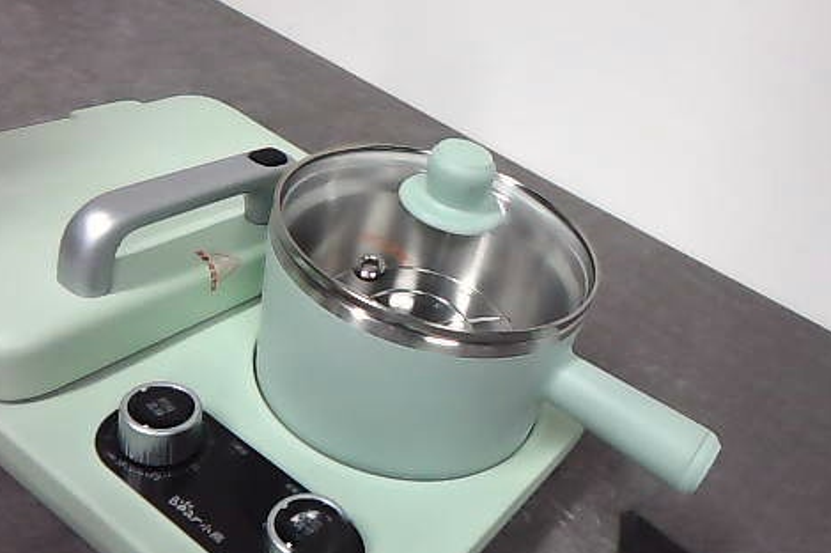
Prompt: As seen in the picture, which way should the gripper move horizontally to close the gap between itself and the mint-green knob at (x=452, y=197)?
Response: Left.

Prompt: Based on the image, should the gripper go right or left to line up with the lid at (x=431, y=245)?
Response: Left.

